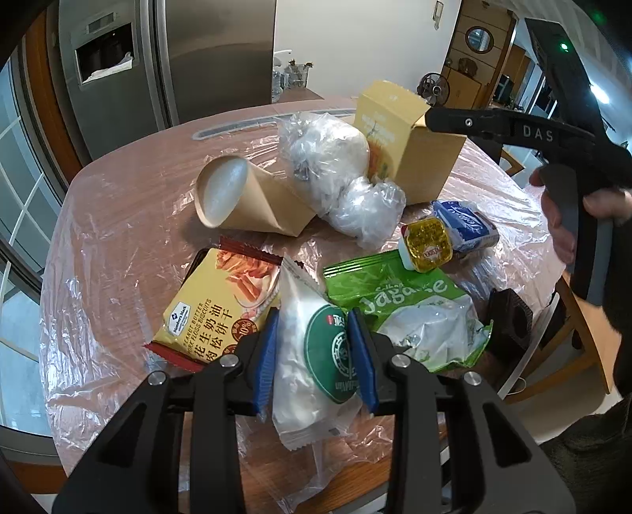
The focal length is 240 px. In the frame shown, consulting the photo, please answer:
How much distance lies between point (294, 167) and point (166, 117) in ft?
3.144

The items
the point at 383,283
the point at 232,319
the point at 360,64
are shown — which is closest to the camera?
the point at 232,319

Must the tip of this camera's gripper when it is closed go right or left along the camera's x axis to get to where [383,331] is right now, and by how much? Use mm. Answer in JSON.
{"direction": "right", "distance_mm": 38}

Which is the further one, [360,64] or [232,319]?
[360,64]

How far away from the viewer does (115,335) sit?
125 millimetres

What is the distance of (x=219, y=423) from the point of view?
48 millimetres

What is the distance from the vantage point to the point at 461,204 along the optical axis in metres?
0.204

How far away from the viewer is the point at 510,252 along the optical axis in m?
0.211

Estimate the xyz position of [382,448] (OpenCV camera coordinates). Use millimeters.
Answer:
(42, 113, 107)

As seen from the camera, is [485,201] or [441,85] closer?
[485,201]

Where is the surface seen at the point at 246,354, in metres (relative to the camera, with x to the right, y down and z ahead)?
(-0.024, 0.035, 0.081)

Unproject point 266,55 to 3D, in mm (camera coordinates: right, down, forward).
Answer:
(-192, -844, 732)

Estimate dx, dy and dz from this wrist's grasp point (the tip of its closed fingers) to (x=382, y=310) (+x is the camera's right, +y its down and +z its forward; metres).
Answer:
(0.041, -0.005, 0.004)

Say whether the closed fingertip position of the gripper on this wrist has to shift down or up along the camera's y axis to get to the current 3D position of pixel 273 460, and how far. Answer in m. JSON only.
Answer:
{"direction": "down", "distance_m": 0.078}

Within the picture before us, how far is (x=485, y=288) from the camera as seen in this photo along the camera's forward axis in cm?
18.0

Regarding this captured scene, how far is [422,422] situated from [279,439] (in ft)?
0.318

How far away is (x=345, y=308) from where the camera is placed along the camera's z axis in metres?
0.143

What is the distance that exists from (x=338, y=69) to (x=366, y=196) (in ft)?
6.447

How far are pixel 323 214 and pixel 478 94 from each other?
3946 millimetres

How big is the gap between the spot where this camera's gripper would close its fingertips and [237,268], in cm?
5.4

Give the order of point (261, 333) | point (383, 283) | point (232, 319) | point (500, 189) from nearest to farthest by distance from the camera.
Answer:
point (261, 333), point (232, 319), point (383, 283), point (500, 189)

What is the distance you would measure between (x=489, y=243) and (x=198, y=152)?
1.074 ft

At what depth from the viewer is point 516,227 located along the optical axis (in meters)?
0.241

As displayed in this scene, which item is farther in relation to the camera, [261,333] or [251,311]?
[251,311]

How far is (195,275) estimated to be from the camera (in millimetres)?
133

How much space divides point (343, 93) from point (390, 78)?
532 mm

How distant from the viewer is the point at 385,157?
180mm
